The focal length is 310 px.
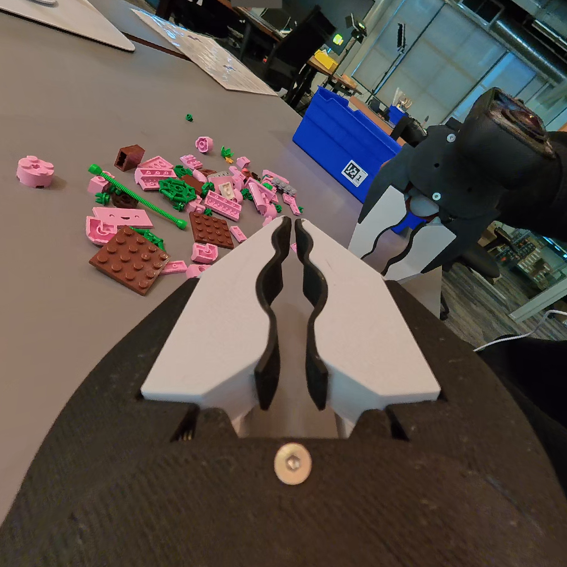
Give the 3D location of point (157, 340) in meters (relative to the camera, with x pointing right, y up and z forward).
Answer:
(-0.030, -0.013, 0.080)

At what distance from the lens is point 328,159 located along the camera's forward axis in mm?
542

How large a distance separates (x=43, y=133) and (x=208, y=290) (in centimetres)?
21.7

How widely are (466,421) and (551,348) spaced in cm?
29.2

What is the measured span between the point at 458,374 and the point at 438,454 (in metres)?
0.022

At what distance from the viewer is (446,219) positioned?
23.3 centimetres

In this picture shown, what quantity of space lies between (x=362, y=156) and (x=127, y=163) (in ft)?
1.309

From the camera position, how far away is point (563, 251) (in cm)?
455.6

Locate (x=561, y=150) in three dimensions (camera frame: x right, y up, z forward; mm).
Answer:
(264, 128, 270)

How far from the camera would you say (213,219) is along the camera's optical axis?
25.5 cm

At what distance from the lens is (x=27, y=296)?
14.7cm

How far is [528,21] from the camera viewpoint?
409.4cm

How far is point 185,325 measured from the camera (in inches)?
3.26

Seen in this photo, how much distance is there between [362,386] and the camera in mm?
68

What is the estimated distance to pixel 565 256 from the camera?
450.4cm

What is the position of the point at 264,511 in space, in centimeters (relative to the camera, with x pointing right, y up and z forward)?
(-0.3, -3.2, 4.9)

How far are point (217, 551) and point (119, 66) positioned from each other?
45.7 cm

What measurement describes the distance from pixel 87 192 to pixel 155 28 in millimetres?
513
